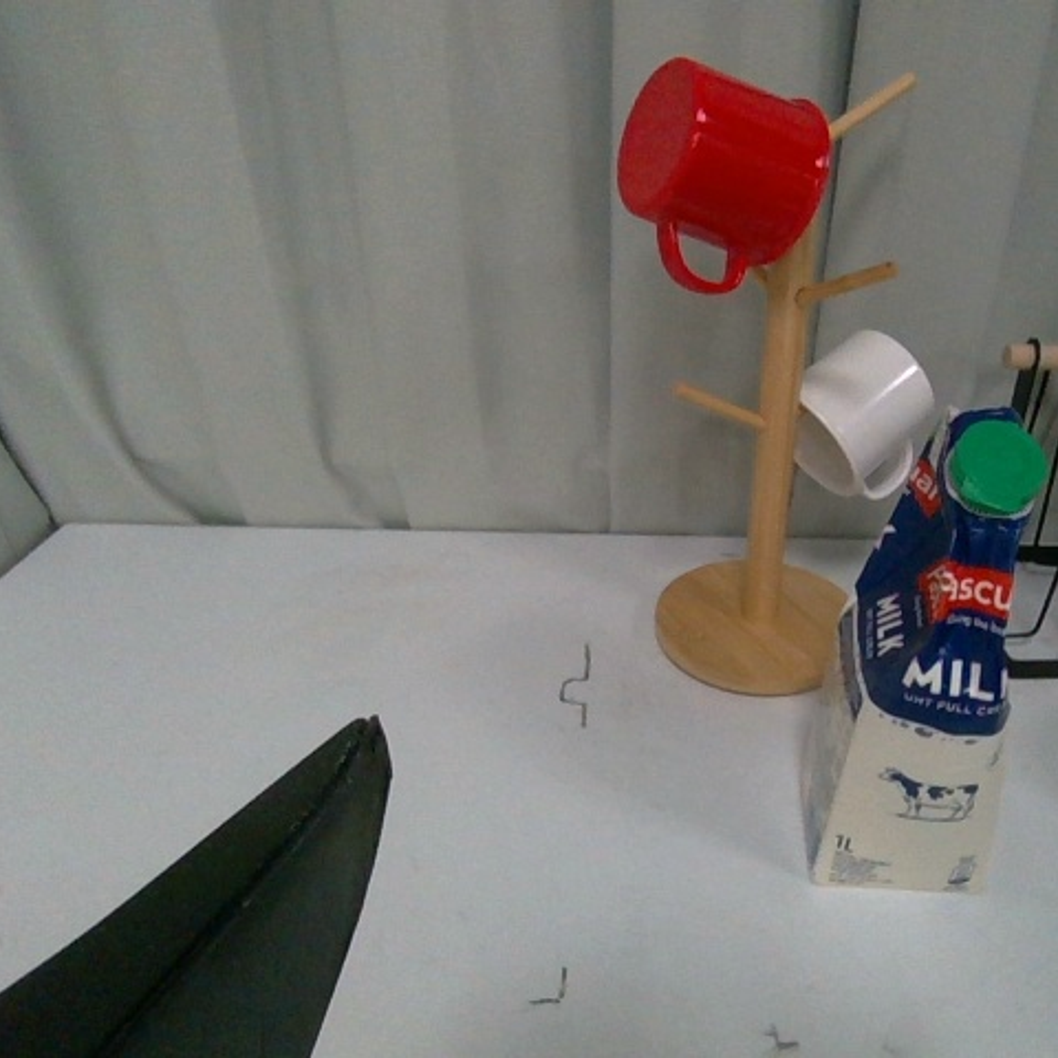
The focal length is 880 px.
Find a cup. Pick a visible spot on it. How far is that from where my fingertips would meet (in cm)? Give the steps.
Where the fingertips would meet: pixel (729, 728), depth: about 10.2 cm
Cup: pixel (724, 159), depth: about 35.5 cm
Ahead = object depth - fingertip depth = 35.5 - 10.2 = 25.3 cm
Right of the fingertips: about 2.0 cm
Down from the fingertips: about -17.7 cm
Straight-line distance = sqrt(ahead^2 + right^2 + down^2) = sqrt(25.3^2 + 2.0^2 + (-17.7)^2) = 30.9 cm
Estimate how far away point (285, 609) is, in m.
0.558
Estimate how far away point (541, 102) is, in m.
0.462
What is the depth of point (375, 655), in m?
0.520
